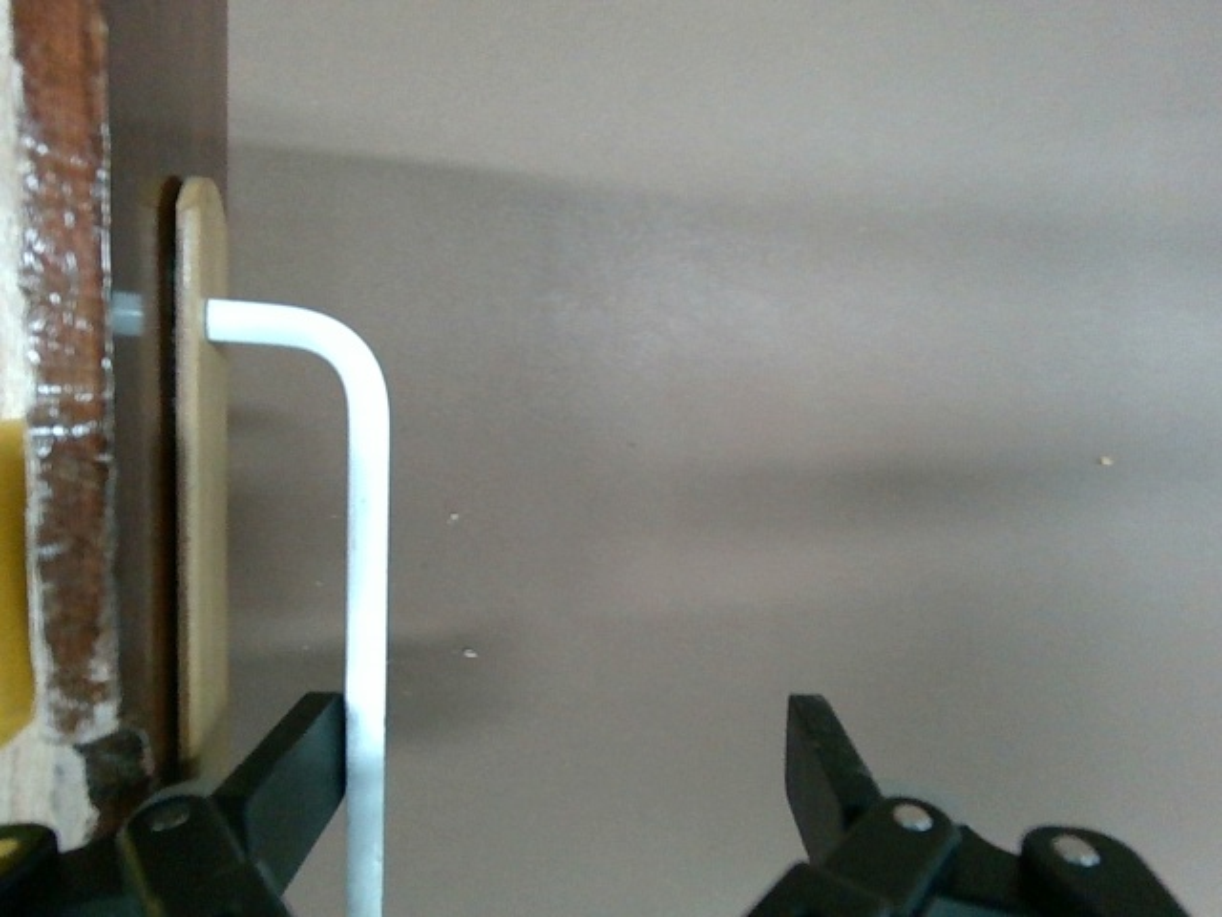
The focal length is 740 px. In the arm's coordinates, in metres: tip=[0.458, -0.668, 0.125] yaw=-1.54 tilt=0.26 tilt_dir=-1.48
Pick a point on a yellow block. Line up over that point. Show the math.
Yellow block: at (14, 619)
Spot straight below the gripper: (505, 601)
Offset right in the image ≈ -0.089 m
Offset up in the image ≈ 0.045 m, ignoring height (the point only appears below the landing spot because of the viewpoint)
Image right, in the arm's axes = (cos(yaw), sin(yaw)) = (cos(-1.54), sin(-1.54)) = (0.031, -1.000)
Image up, in the arm's axes = (-sin(yaw), cos(yaw)) = (1.000, 0.031)
Move = offset right * image right + offset up * image up = -0.089 * (0.031, -1.000) + 0.045 * (1.000, 0.031) = (0.042, 0.090) m
Target = tip + move = (0.458, -0.668) + (0.042, 0.090) = (0.500, -0.578) m
Distance to move = sqrt(0.042^2 + 0.090^2) = 0.099 m
Lined up before the move (within 0.02 m)? 0.099 >= 0.02, so no
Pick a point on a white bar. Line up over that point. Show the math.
White bar: at (235, 323)
Spot straight below the gripper: (505, 601)
Offset right in the image ≈ -0.060 m
Offset up in the image ≈ 0.091 m
Image right, in the arm's axes = (cos(yaw), sin(yaw)) = (cos(-1.54), sin(-1.54)) = (0.031, -1.000)
Image up, in the arm's axes = (-sin(yaw), cos(yaw)) = (1.000, 0.031)
Move = offset right * image right + offset up * image up = -0.060 * (0.031, -1.000) + 0.091 * (1.000, 0.031) = (0.089, 0.063) m
Target = tip + move = (0.458, -0.668) + (0.089, 0.063) = (0.547, -0.605) m
Distance to move = sqrt(0.089^2 + 0.063^2) = 0.109 m
Lined up before the move (within 0.02 m)? 0.109 >= 0.02, so no
